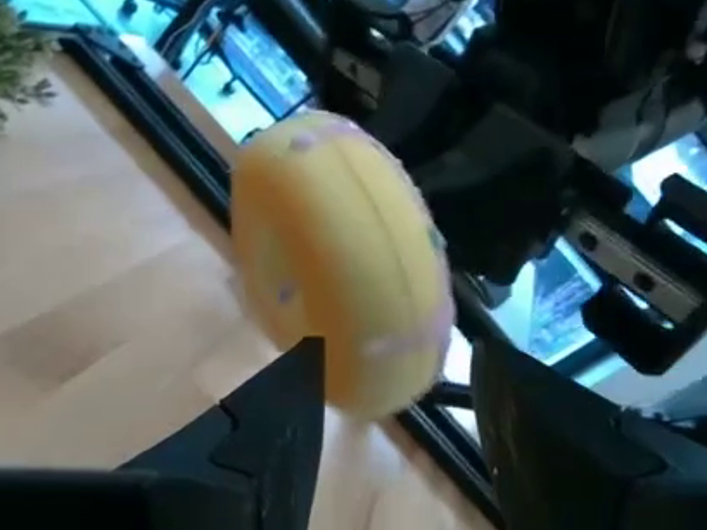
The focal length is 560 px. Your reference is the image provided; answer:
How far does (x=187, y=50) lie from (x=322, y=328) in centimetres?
212.2

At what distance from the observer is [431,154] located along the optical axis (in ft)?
0.651

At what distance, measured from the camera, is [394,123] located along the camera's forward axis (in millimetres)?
188

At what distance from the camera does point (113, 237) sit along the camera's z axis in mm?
462

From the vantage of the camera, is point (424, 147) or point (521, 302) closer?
point (424, 147)

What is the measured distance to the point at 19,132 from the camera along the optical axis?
45.3 cm

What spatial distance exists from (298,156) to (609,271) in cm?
11.0

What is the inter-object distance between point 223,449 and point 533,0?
0.173 metres

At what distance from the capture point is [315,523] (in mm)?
434

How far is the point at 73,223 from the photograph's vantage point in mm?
437

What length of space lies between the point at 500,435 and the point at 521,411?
0.010 metres

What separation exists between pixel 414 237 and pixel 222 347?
0.394 m

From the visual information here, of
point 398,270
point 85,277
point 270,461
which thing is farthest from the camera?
point 85,277

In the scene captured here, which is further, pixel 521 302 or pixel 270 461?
pixel 521 302

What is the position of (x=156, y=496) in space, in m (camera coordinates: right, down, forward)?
(-0.013, 0.015, 0.035)

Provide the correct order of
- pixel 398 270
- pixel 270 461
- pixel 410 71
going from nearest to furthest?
1. pixel 270 461
2. pixel 398 270
3. pixel 410 71

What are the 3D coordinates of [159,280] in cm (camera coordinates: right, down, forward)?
(-16.5, 1.3, 47.2)

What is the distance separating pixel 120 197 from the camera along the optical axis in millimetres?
500

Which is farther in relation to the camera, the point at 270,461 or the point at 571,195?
the point at 571,195

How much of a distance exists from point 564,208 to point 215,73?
7.660ft

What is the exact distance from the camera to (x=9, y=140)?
43.9cm

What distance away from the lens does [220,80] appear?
2282mm

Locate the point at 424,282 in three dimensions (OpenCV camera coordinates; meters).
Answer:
(0.014, 0.003, 0.113)
